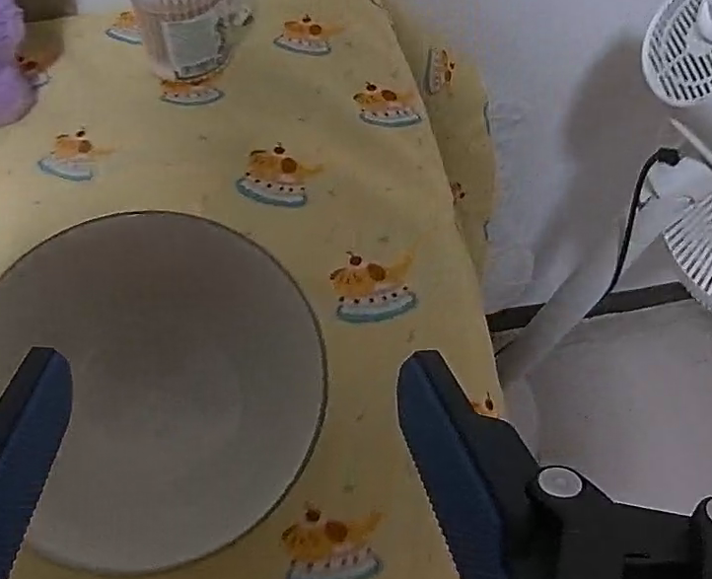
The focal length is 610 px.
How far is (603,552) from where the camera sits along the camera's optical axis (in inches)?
2.83

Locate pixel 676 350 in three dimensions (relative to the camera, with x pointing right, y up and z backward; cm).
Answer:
(63.1, -13.6, -107.2)

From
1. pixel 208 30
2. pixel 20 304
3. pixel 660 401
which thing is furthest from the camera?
pixel 660 401

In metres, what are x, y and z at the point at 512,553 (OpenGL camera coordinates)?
(0.023, -0.036, -0.076)

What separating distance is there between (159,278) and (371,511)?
12.4 cm

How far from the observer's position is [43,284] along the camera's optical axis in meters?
0.197

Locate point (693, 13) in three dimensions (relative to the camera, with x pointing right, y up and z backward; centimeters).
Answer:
(22.4, 16.0, -31.4)

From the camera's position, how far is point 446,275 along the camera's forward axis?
0.935ft

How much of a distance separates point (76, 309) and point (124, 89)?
177 mm

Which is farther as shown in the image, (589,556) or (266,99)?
(266,99)

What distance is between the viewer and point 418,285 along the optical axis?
281mm

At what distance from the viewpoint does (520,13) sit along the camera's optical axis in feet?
1.439

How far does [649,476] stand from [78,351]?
1.035 metres

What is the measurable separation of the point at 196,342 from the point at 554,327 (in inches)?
18.64

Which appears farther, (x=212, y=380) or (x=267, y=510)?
(x=212, y=380)

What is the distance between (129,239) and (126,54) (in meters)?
0.195

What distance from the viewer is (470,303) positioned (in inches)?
11.14

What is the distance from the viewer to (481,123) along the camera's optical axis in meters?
0.493

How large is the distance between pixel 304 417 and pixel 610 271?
0.399 m

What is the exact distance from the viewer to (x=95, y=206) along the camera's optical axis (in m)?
0.287

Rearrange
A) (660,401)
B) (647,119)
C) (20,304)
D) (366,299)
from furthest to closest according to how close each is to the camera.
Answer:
(660,401) > (647,119) > (366,299) > (20,304)

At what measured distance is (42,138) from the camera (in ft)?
1.000

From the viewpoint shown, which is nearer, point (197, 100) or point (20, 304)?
point (20, 304)
